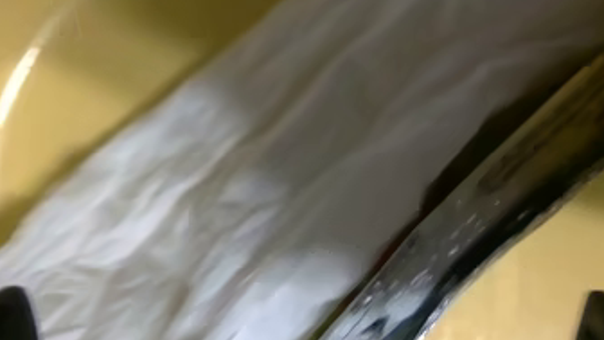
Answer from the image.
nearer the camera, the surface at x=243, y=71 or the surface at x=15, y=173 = the surface at x=243, y=71
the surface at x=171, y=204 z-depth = 14.7 cm
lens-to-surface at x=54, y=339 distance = 15.5 cm
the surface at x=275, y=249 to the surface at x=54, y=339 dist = 6.5 cm
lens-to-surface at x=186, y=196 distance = 14.5 cm
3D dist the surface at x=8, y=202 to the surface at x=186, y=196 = 5.4 cm
